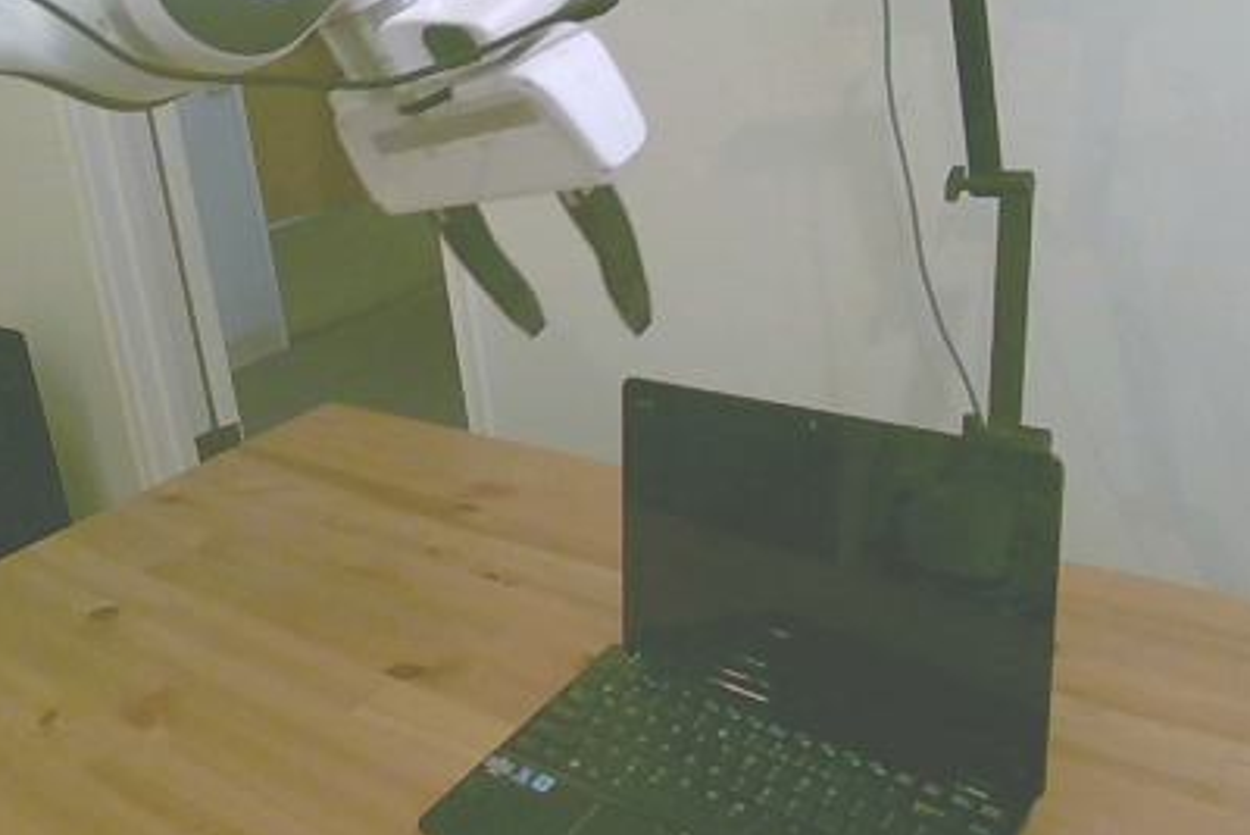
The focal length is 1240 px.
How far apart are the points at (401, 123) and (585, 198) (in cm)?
11.9
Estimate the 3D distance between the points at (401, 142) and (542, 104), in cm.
12.3
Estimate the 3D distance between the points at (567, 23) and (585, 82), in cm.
3.3
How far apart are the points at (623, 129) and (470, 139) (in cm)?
9.2
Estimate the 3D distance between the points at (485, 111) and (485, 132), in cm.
1.2
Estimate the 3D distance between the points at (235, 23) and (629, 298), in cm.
25.6
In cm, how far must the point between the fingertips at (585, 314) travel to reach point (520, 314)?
4.4
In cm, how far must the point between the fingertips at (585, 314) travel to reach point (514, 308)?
4.7
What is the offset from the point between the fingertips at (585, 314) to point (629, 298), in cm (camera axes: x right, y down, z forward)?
2.1, -1.0, -4.7
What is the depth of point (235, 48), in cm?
53.7
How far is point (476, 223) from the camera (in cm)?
71.4
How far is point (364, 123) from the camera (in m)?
0.699
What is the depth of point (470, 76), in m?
0.601
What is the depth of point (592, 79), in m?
0.588
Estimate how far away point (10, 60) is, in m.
0.587
